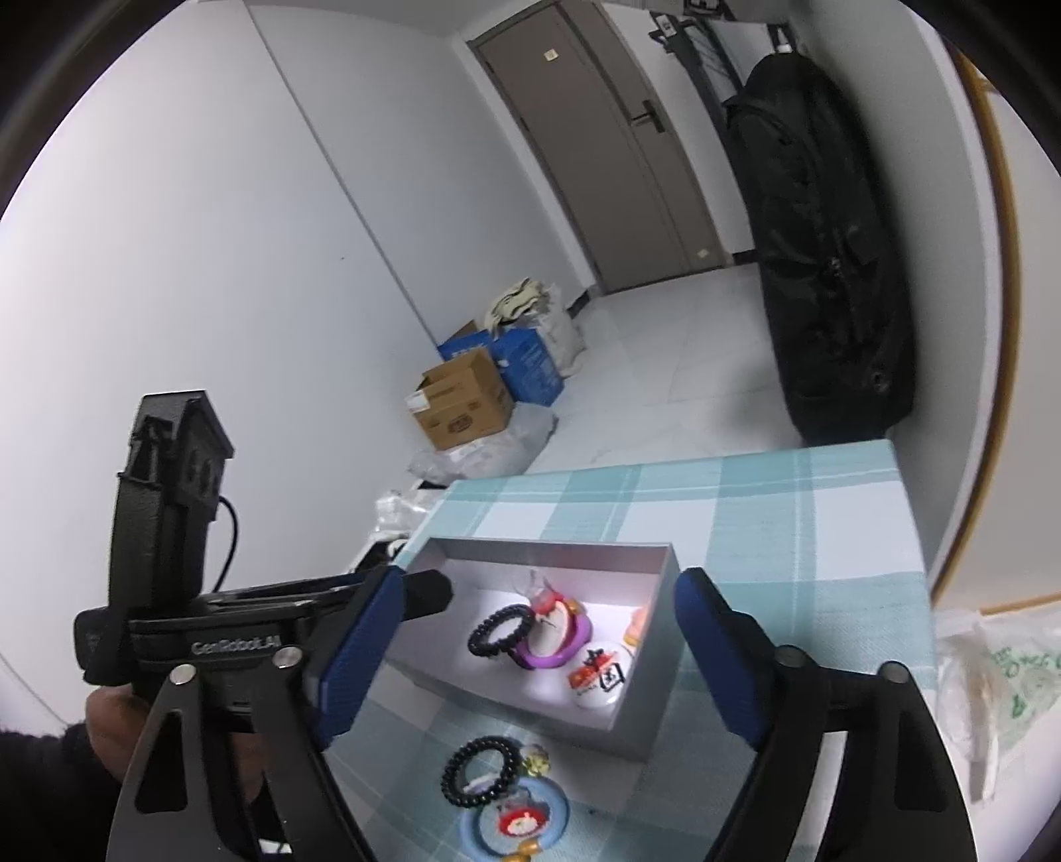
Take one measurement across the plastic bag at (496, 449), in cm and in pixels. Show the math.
Physical span ~ 44.4 cm
Opposite edges: (432, 482), (556, 419)
Span in the image = sqrt((556 - 432)**2 + (482 - 419)**2) = 139 px
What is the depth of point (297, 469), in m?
0.986
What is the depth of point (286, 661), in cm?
6.4
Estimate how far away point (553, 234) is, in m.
2.219
